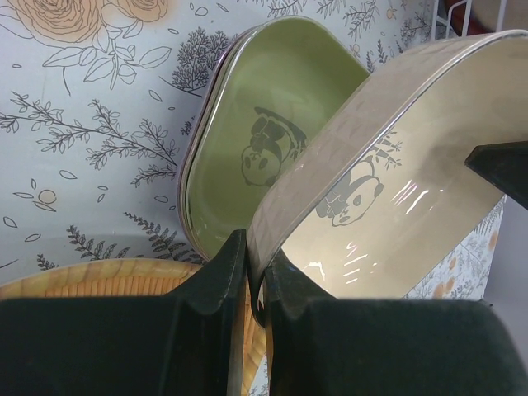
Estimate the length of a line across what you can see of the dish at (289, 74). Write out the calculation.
Actual size ≈ 12.6 cm
Edges: (181, 211), (325, 29)
Size in the image = √((325 - 181)² + (211 - 29)²) = 232 px
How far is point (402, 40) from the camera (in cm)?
30.8
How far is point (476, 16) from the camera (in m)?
0.295
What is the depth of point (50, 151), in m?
0.156
